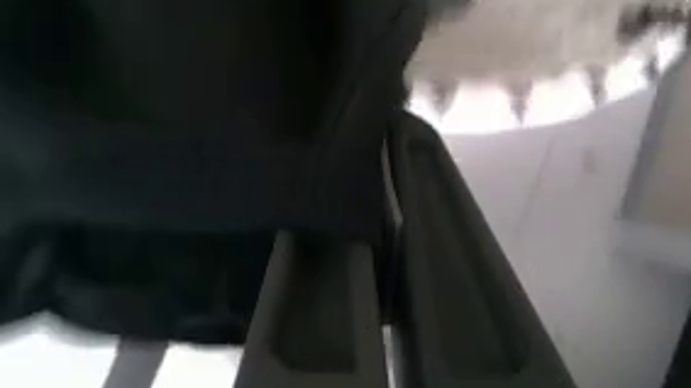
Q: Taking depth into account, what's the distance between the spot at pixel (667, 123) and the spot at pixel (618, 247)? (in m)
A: ~0.170 m.
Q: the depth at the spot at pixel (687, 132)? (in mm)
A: ~983 mm.
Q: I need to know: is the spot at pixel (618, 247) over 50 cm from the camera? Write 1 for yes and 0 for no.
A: 1
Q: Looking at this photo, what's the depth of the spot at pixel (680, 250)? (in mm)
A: ~966 mm.
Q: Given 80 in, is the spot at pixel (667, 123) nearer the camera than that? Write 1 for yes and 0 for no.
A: 1
